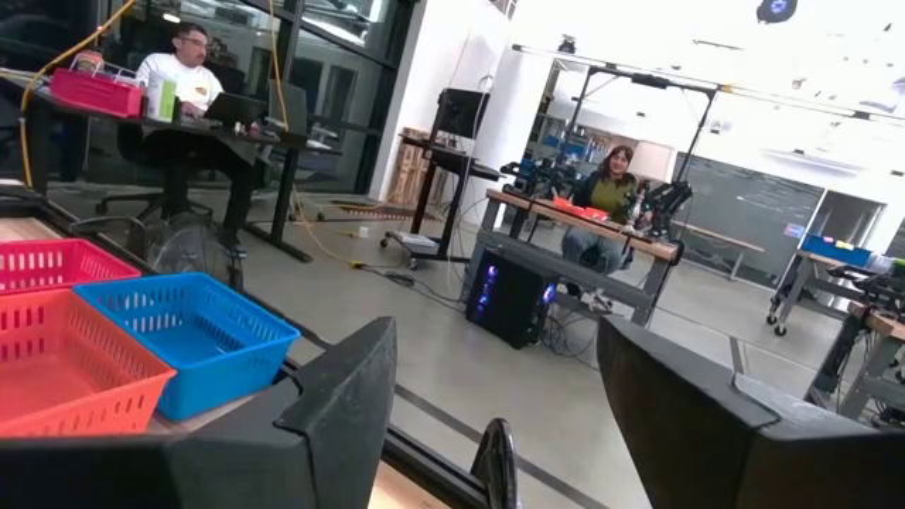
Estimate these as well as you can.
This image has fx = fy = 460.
If the red basket at (82, 379) were shoved to the left across the picture, would it head toward the edge or the middle? Answer: the edge
To push the red basket at (82, 379) off the nearer of the photo's left and right edges, which side of it do I poke, left or right? Answer: right
